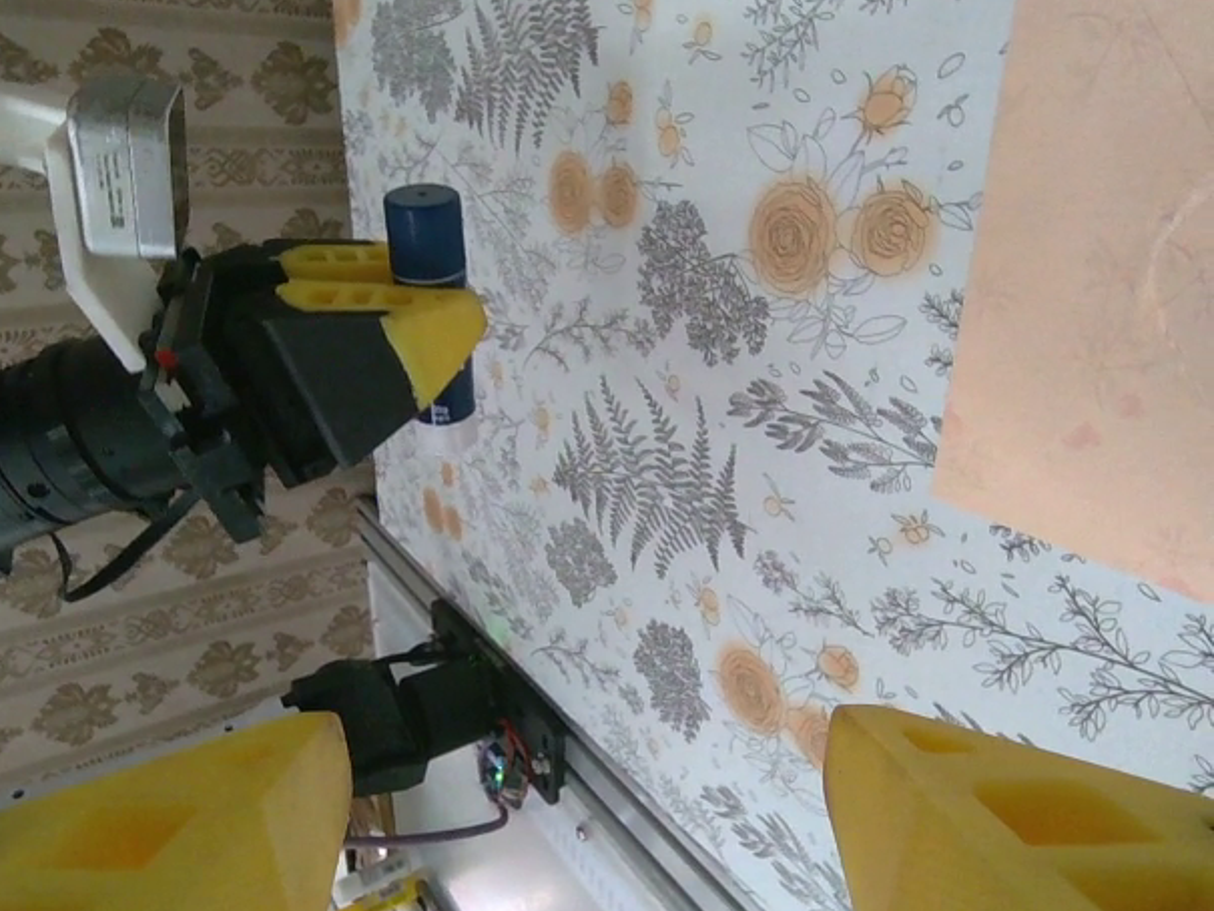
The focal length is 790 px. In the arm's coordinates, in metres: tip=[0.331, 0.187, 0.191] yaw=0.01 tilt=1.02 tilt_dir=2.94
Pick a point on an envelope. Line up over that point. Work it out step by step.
Envelope: at (1078, 426)
Spot straight below the gripper: (1211, 481)
Gap right in the picture ≈ -0.031 m
Gap up in the picture ≈ 0.008 m
Picture right, in the arm's axes = (cos(yaw), sin(yaw)) = (cos(0.01), sin(0.01)) = (1.000, 0.010)
Picture up, in the arm's axes = (-sin(yaw), cos(yaw)) = (-0.010, 1.000)
Move = gap right × picture right + gap up × picture up = -0.031 × (1.000, 0.010) + 0.008 × (-0.010, 1.000) = (-0.031, 0.008) m
New position = tip + move = (0.331, 0.187) + (-0.031, 0.008) = (0.300, 0.195) m
Length of the move = √((-0.031)² + 0.008²) = 0.032 m
Lined up to begin with (within 0.02 m)? 0.032 ≥ 0.02, so no
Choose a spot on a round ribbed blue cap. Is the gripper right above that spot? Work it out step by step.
Round ribbed blue cap: at (422, 211)
Spot straight below the gripper: (1211, 481)
Gap right in the picture ≈ -0.174 m
Gap up in the picture ≈ 0.068 m
Picture right, in the arm's axes = (cos(yaw), sin(yaw)) = (cos(0.01), sin(0.01)) = (1.000, 0.010)
Picture up, in the arm's axes = (-sin(yaw), cos(yaw)) = (-0.010, 1.000)
Move = gap right × picture right + gap up × picture up = -0.174 × (1.000, 0.010) + 0.068 × (-0.010, 1.000) = (-0.175, 0.066) m
New position = tip + move = (0.331, 0.187) + (-0.175, 0.066) = (0.156, 0.253) m
Length of the move = √((-0.175)² + 0.066²) = 0.187 m
Lined up (within 0.02 m)? 0.187 ≥ 0.02, so no
